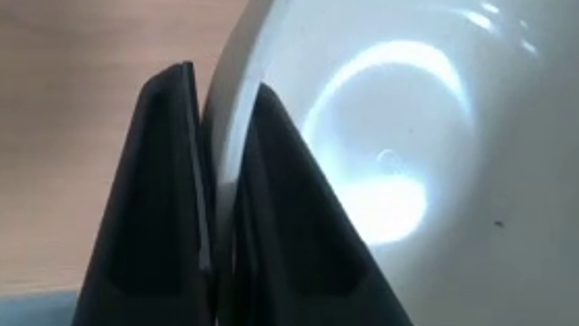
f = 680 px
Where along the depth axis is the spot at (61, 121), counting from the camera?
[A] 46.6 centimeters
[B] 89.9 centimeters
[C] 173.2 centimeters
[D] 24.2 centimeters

D

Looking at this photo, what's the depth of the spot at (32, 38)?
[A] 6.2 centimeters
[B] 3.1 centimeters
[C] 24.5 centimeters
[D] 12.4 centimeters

C

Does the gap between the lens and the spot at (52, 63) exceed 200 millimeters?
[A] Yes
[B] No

A

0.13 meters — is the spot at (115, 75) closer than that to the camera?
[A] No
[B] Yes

A

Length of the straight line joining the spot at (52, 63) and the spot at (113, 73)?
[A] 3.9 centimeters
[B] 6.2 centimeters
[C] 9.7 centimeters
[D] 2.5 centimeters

D

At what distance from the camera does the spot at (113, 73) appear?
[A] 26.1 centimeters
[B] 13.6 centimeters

A

